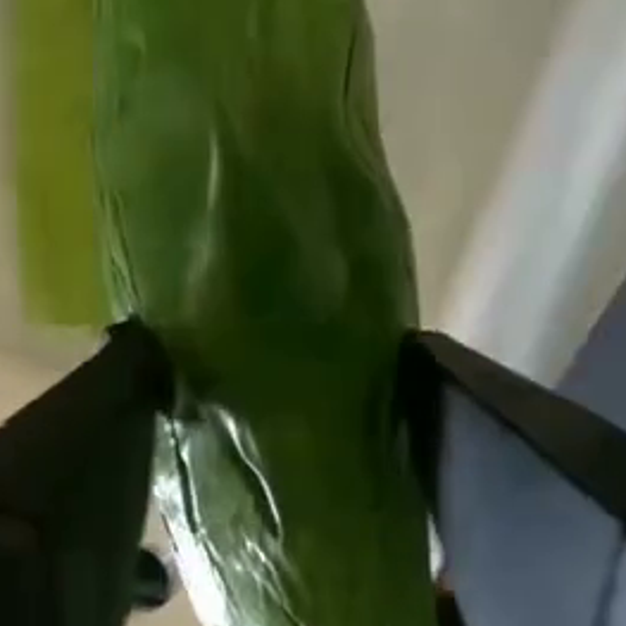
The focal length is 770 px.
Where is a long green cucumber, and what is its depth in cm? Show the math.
Location: (255, 148)
Edges: (99, 233), (403, 208)
Apparent size = sqrt((403 - 99)**2 + (233 - 208)**2) = 305 px
True size ~ 4.0 cm
Distance from the camera = focal length * true size / apparent size = 770 * 4.0 / 305 = 10.1 cm
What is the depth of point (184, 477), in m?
0.10
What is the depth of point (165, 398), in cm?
9.9
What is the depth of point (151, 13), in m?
0.09
